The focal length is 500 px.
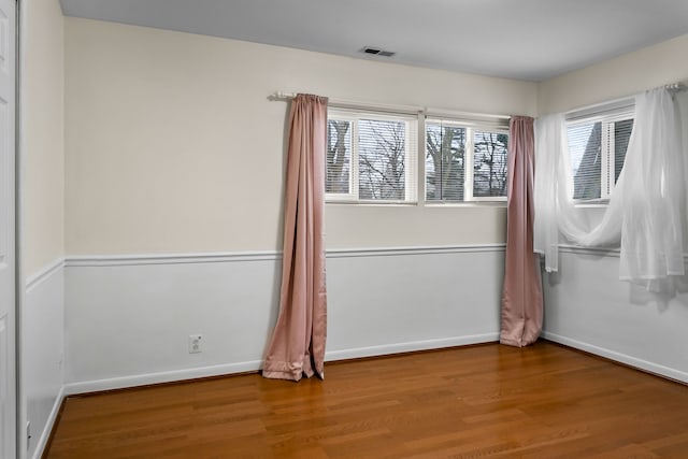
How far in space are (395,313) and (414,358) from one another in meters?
0.38

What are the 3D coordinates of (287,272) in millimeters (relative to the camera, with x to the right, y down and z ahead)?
(-400, 304, 3523)

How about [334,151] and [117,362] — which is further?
[334,151]

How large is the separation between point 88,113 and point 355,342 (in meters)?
2.46

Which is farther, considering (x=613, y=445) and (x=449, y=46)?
(x=449, y=46)

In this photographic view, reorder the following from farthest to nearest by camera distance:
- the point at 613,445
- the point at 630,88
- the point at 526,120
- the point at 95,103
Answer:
the point at 526,120 > the point at 630,88 > the point at 95,103 > the point at 613,445

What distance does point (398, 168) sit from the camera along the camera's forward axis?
13.5 ft

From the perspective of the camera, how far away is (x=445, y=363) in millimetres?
3822

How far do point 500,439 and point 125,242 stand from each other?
2523 mm

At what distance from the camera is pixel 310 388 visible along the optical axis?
3295 mm

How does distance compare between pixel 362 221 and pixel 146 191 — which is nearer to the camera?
pixel 146 191

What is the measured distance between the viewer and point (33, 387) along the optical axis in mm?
2146

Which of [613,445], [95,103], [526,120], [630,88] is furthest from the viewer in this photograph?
[526,120]

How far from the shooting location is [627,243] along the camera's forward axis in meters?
3.56

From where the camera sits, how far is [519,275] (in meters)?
4.33

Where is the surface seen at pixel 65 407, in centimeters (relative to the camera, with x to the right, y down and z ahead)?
(-164, 105, 292)

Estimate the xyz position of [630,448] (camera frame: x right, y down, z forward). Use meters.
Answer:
(1.42, 1.09, 2.47)

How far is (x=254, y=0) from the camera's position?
2.84m

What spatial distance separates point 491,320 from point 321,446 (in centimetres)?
242

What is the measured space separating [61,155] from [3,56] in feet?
4.63

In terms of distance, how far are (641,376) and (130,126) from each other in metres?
3.91

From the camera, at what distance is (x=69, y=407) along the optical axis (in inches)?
115

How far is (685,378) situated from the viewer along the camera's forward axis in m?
3.37
